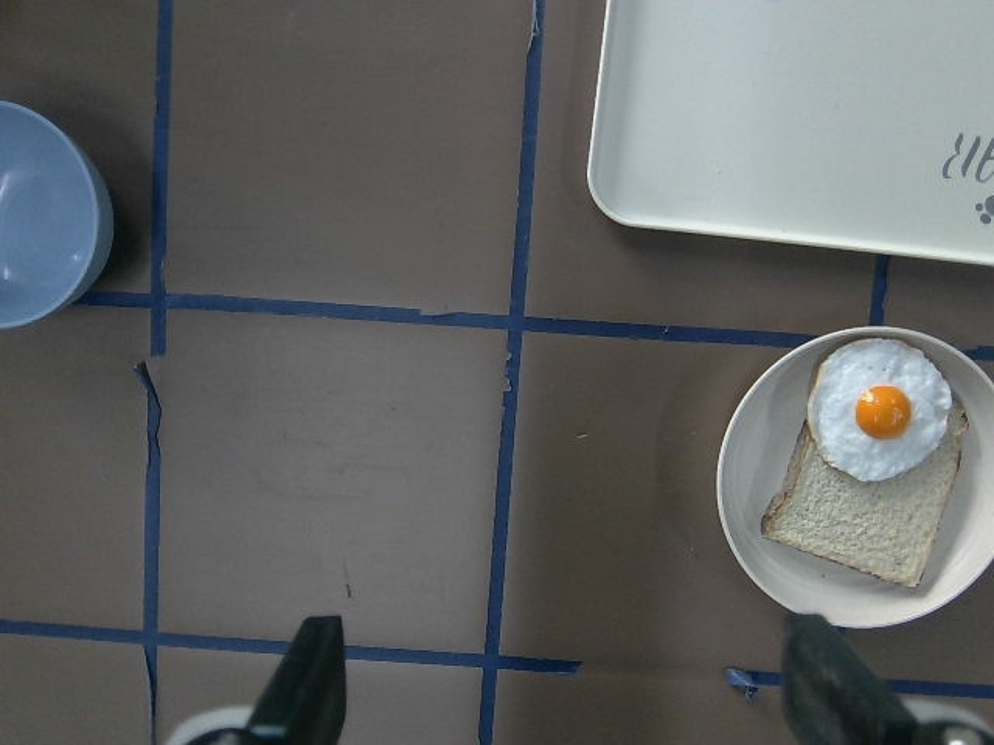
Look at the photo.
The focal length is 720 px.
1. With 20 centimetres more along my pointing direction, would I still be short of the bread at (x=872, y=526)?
yes
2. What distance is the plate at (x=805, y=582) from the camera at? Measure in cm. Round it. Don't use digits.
forty-nine centimetres
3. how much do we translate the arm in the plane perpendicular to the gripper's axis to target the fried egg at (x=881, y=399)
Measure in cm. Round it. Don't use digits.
right: twenty-three centimetres, up: one centimetre
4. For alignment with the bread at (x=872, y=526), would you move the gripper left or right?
right
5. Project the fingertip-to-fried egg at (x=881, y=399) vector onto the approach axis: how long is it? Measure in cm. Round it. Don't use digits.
twenty-nine centimetres
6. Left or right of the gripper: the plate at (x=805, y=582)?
right
